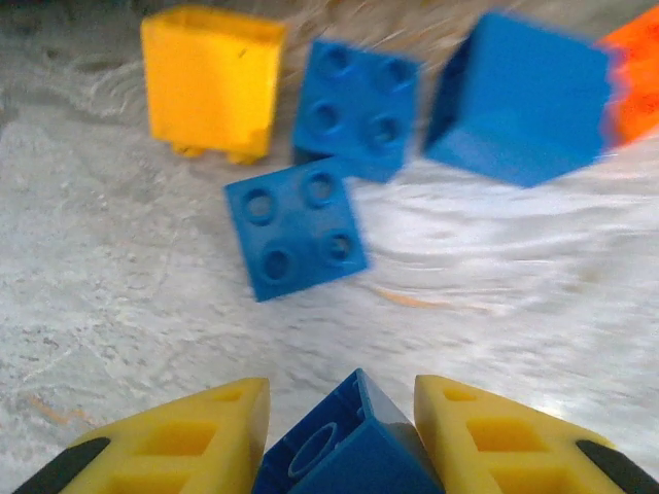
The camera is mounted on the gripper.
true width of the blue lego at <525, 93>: 5.0 cm
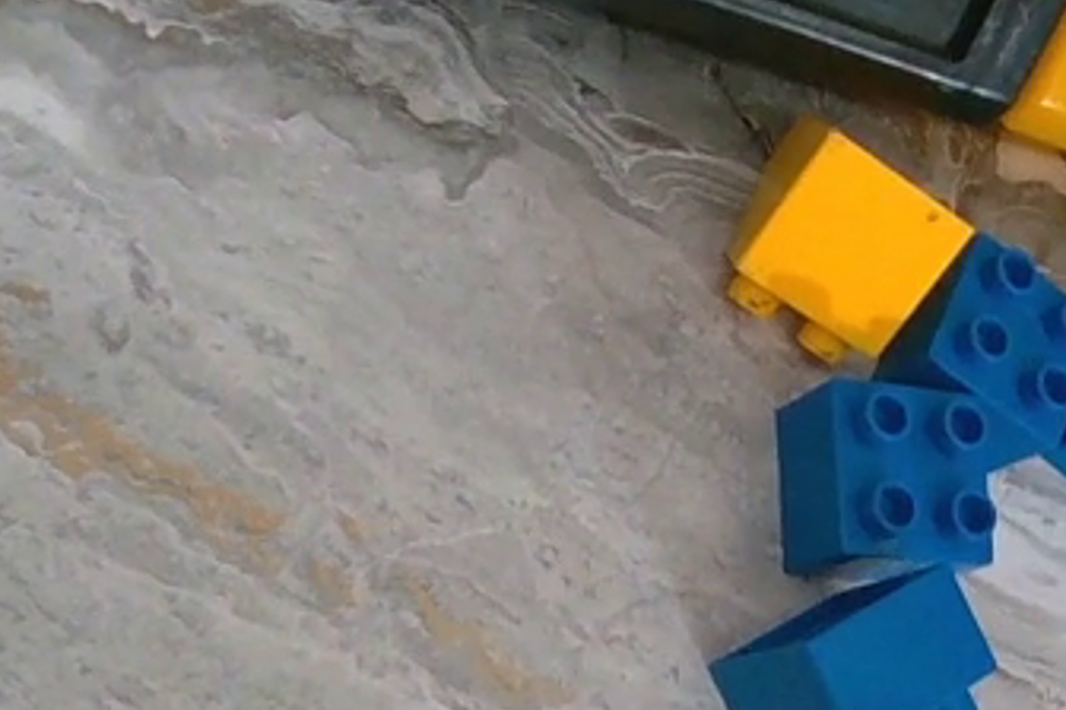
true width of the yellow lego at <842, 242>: 3.5 cm
